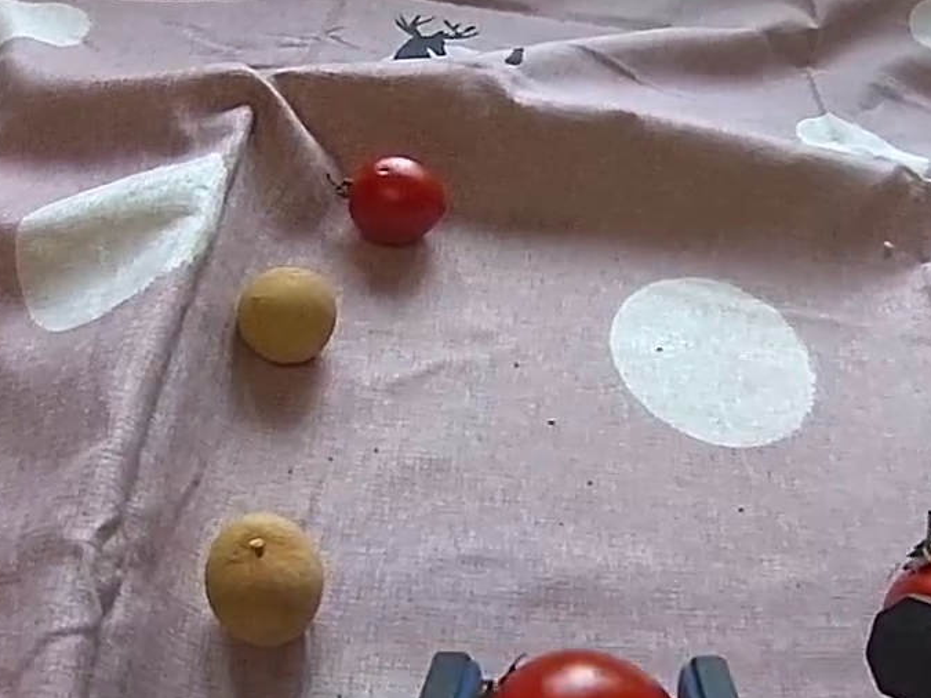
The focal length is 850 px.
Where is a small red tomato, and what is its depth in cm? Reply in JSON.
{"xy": [397, 199], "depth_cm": 24.4}
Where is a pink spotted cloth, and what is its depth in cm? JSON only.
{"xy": [804, 86], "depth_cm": 39.8}
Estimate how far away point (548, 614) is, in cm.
19.5
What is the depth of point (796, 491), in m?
0.237
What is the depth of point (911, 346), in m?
0.278
